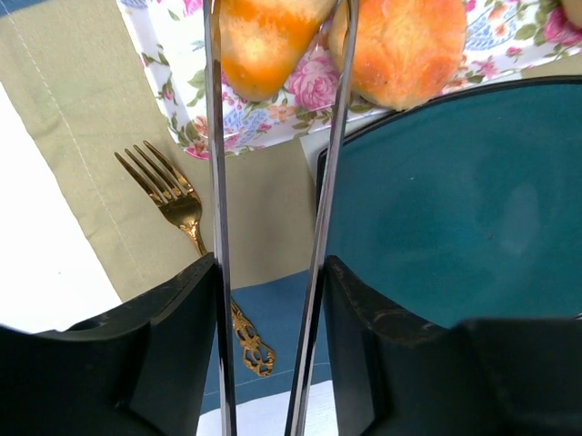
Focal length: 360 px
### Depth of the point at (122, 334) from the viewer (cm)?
Somewhere near 6.4 cm.

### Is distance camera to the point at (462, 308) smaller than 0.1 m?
no

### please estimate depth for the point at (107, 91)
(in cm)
I'd estimate 20.1 cm.

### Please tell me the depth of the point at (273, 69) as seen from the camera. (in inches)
It's roughly 7.1 in from the lens.

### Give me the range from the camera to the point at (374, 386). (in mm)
That's 62 mm.

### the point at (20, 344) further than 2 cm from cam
yes

